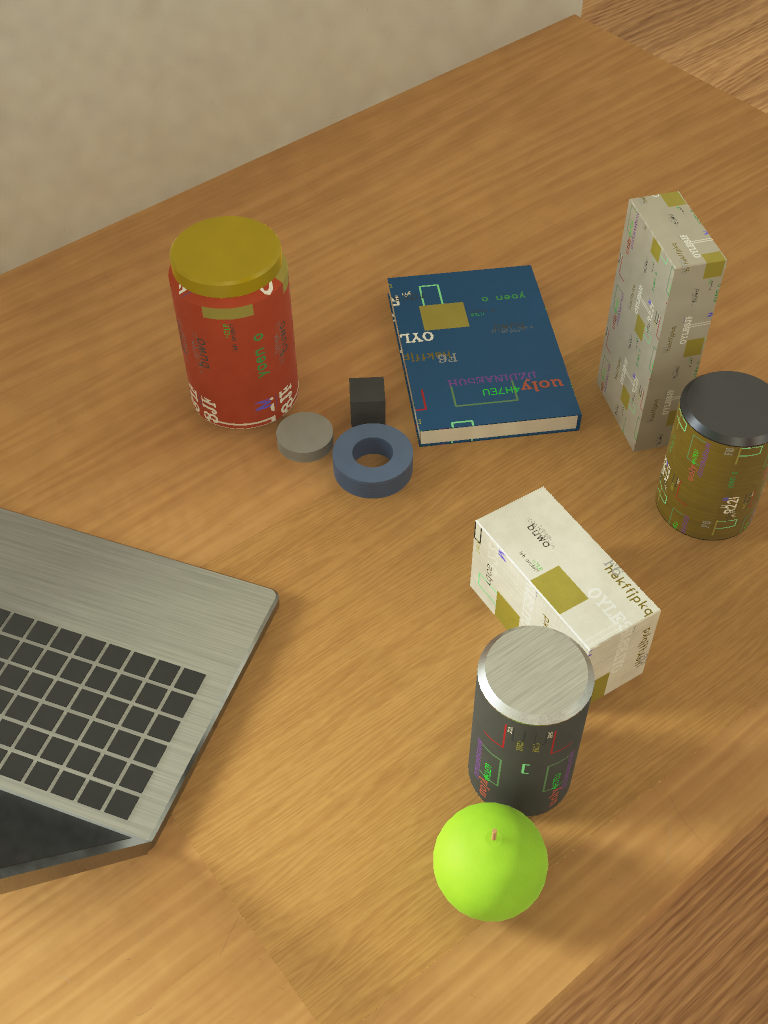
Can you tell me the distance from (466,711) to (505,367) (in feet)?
1.044

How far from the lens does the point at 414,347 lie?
3.221 feet

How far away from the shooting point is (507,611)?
0.804 meters

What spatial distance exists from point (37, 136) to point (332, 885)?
0.694 m

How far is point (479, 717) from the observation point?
67.3 centimetres

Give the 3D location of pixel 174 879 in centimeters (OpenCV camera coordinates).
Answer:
(-12.7, 22.3, 70.5)

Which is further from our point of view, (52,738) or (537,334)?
(537,334)

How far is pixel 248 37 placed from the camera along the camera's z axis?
3.611 ft

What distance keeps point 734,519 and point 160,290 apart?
0.548 meters

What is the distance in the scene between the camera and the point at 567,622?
0.732 meters

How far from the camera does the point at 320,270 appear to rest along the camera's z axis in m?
1.079

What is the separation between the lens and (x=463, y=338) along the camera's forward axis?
0.988 m

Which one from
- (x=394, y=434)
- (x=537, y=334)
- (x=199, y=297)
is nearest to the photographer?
(x=199, y=297)

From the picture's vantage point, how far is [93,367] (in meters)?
0.997

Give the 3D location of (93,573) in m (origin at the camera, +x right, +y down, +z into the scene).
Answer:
(-0.210, 0.044, 0.840)

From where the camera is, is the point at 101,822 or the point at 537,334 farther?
the point at 537,334

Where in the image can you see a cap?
(305, 437)

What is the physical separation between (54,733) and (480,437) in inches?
15.72
